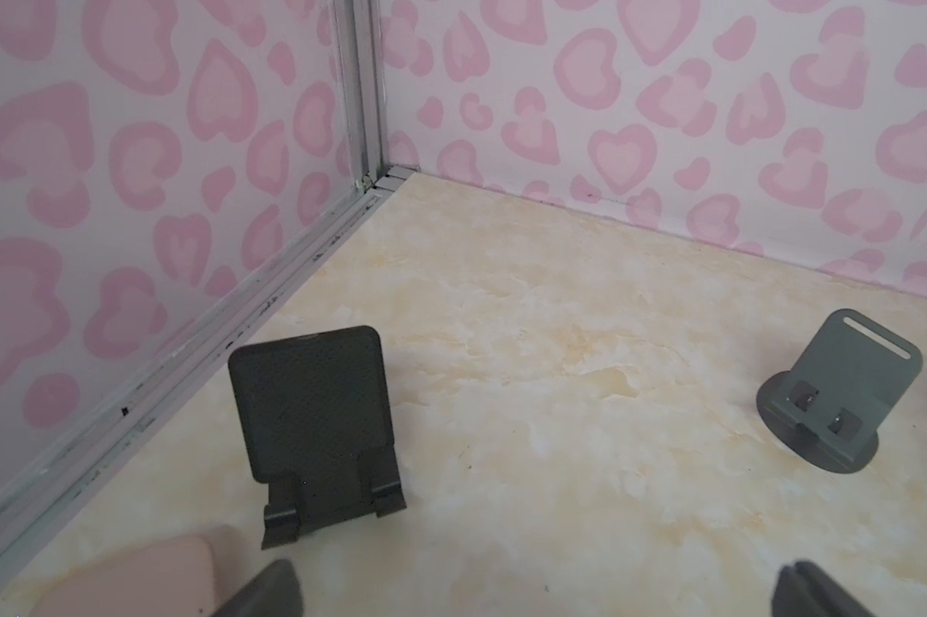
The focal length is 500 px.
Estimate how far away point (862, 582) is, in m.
0.288
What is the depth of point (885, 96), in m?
0.454
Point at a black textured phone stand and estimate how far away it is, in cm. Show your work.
Location: (308, 385)
Opposite edges: (300, 336), (336, 522)
Apparent size = sqrt((336 - 300)^2 + (522 - 336)^2) = 189 px
Real size ≈ 9.7 cm
Distance from the camera = focal length * real size / apparent size = 500 * 9.7 / 189 = 25.7 cm
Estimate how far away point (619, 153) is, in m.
0.545
